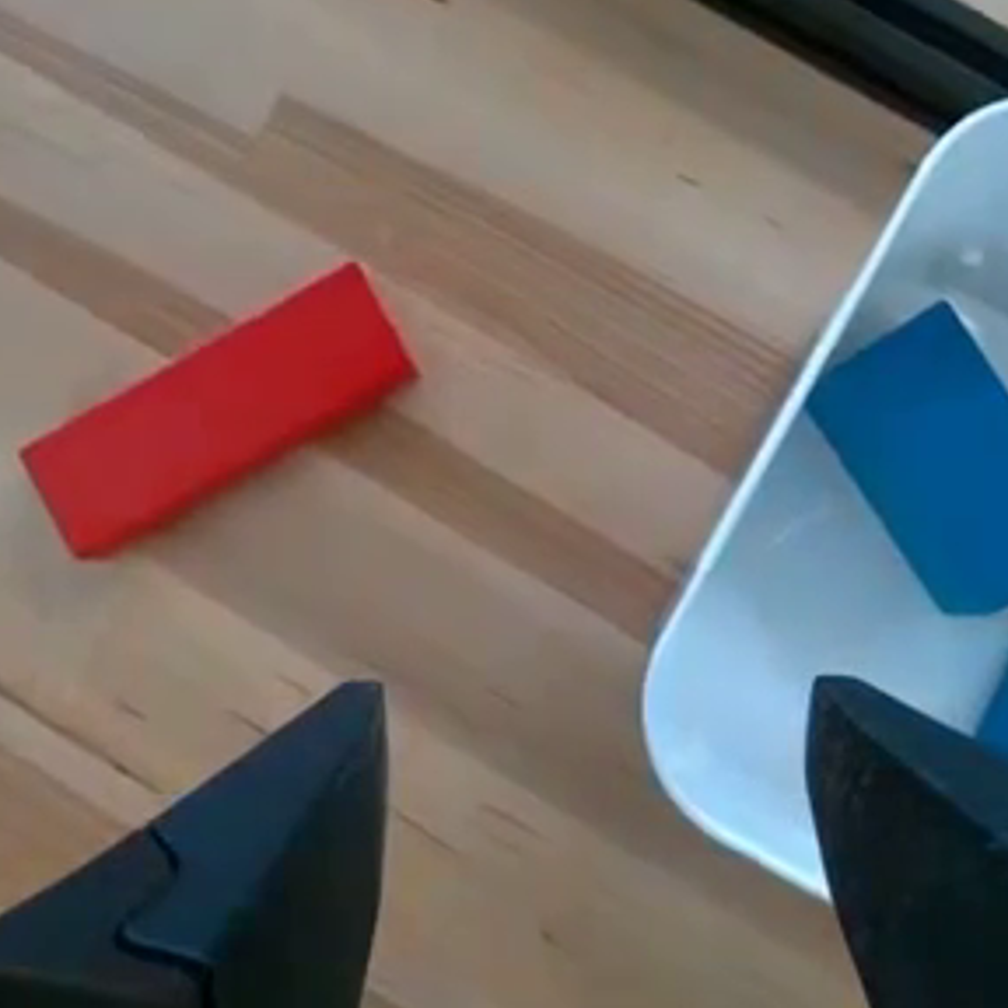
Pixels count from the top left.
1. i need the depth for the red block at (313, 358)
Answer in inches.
Around 10.3 inches
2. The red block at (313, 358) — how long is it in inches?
Around 3.5 inches
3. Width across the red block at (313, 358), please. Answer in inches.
Around 1.2 inches
